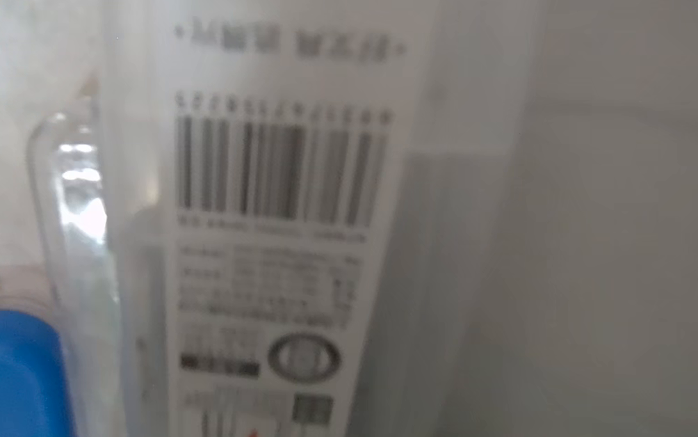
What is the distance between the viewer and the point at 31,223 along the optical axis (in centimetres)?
7.7

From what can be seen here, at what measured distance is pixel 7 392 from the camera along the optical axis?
0.259ft

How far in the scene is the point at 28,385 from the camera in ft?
0.262

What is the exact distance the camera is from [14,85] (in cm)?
6.9

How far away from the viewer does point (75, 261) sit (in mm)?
78

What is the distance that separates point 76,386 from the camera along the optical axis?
0.088 metres

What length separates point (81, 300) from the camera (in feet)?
0.265

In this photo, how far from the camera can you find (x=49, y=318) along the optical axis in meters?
0.083

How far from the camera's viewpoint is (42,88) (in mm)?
71
